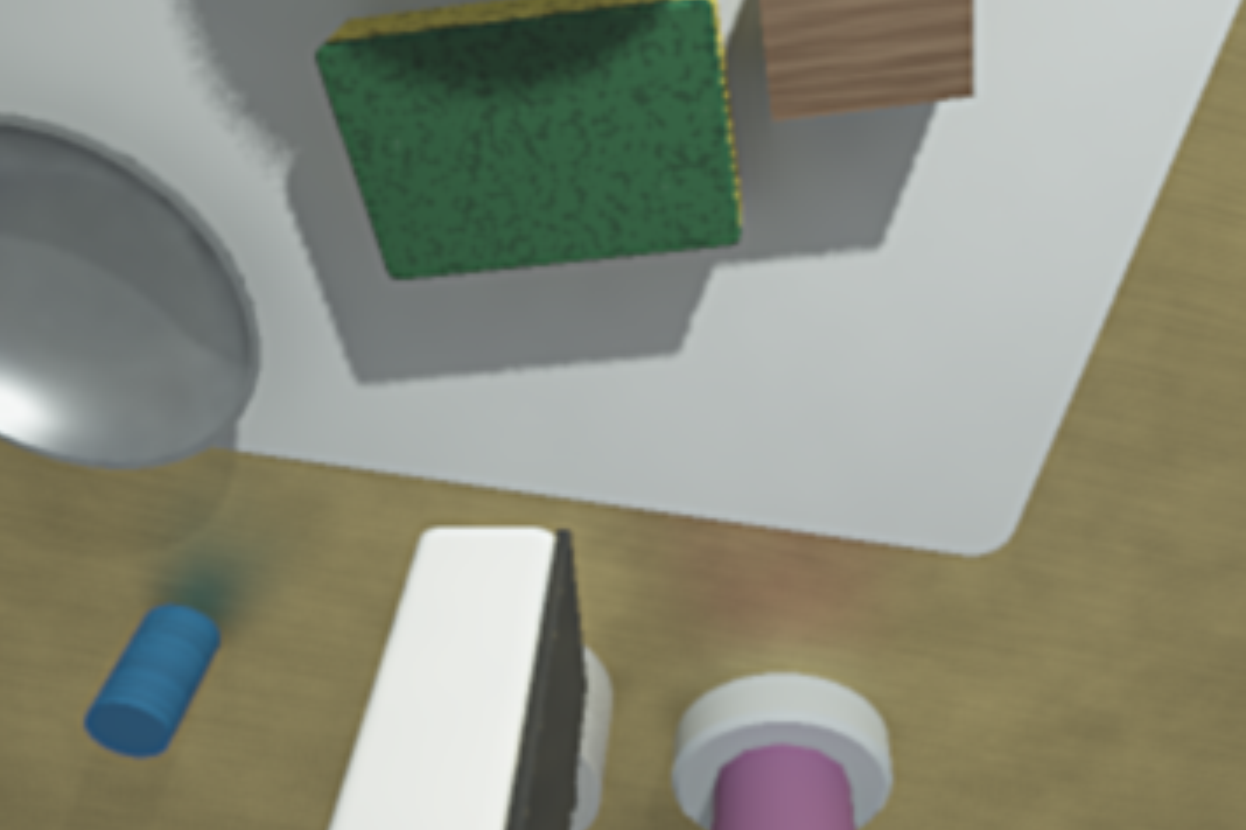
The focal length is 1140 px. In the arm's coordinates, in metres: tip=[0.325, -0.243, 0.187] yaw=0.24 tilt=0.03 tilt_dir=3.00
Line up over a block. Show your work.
Block: at (869, 26)
Where the gripper would land: (843, 18)
Offset right in the picture: about 0.006 m
Offset up in the picture: about -0.001 m
Picture right, in the arm's axes = (cos(yaw), sin(yaw)) = (cos(0.24), sin(0.24)) = (0.971, 0.238)
Picture up, in the arm's axes = (-sin(yaw), cos(yaw)) = (-0.238, 0.971)
Move = offset right * picture right + offset up * picture up = 0.006 * (0.971, 0.238) + (-0.001) * (-0.238, 0.971) = (0.006, 0.000) m
Goal = tip + move = (0.325, -0.243) + (0.006, 0.000) = (0.331, -0.243) m
Distance to move = sqrt(0.006^2 + 0.000^2) = 0.006 m
Already lined up (within 0.02 m)? 0.006 < 0.02, so yes
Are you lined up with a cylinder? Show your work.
Cylinder: at (152, 681)
Where the gripper would land: (843, 18)
Offset right in the picture: about -0.233 m
Offset up in the picture: about -0.229 m
Picture right, in the arm's axes = (cos(yaw), sin(yaw)) = (cos(0.24), sin(0.24)) = (0.971, 0.238)
Picture up, in the arm's axes = (-sin(yaw), cos(yaw)) = (-0.238, 0.971)
Move = offset right * picture right + offset up * picture up = -0.233 * (0.971, 0.238) + (-0.229) * (-0.238, 0.971) = (-0.172, -0.278) m
Goal = tip + move = (0.325, -0.243) + (-0.172, -0.278) = (0.153, -0.521) m
Distance to move = sqrt((-0.172)^2 + (-0.278)^2) = 0.327 m
Lined up (within 0.02 m)? 0.327 >= 0.02, so no
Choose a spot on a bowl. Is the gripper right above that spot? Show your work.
Bowl: at (50, 288)
Where the gripper would land: (843, 18)
Offset right in the picture: about -0.235 m
Offset up in the picture: about -0.089 m
Picture right, in the arm's axes = (cos(yaw), sin(yaw)) = (cos(0.24), sin(0.24)) = (0.971, 0.238)
Picture up, in the arm's axes = (-sin(yaw), cos(yaw)) = (-0.238, 0.971)
Move = offset right * picture right + offset up * picture up = -0.235 * (0.971, 0.238) + (-0.089) * (-0.238, 0.971) = (-0.207, -0.142) m
Goal = tip + move = (0.325, -0.243) + (-0.207, -0.142) = (0.118, -0.385) m
Distance to move = sqrt((-0.207)^2 + (-0.142)^2) = 0.251 m
Lined up (within 0.02 m)? 0.251 >= 0.02, so no
